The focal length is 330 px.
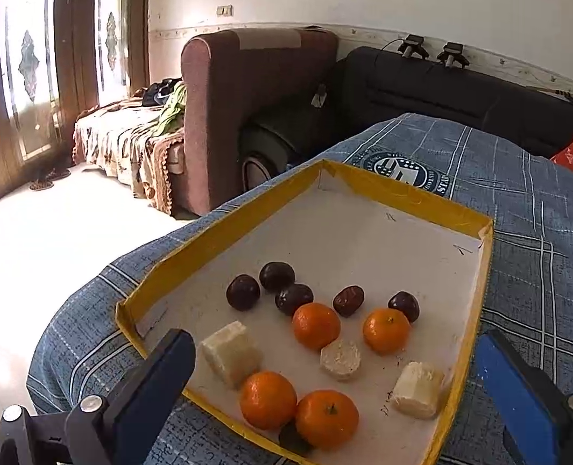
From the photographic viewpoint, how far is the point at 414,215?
1.234ft

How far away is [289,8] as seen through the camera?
5.999 feet

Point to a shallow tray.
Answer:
(472, 302)

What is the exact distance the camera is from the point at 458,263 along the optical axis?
0.315 m

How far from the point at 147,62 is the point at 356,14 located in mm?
2168

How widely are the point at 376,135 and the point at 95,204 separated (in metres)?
1.861

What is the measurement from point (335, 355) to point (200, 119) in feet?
4.289

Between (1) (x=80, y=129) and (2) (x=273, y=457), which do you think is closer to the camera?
(2) (x=273, y=457)

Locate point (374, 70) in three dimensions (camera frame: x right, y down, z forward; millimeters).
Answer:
(423, -826, 1495)

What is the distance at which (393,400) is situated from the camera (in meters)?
0.183

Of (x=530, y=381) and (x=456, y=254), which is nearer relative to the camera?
(x=530, y=381)

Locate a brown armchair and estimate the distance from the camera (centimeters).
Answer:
(250, 99), 140.1 centimeters

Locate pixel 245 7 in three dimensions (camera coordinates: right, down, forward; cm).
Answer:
(-36.4, -163.1, 200.4)

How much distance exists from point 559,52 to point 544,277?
1.616 metres

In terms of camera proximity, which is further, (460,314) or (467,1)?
(467,1)

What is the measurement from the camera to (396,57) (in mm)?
1465

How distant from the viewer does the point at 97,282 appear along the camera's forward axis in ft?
0.890

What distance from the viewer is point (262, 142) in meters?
1.401

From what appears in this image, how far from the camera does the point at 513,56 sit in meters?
1.224
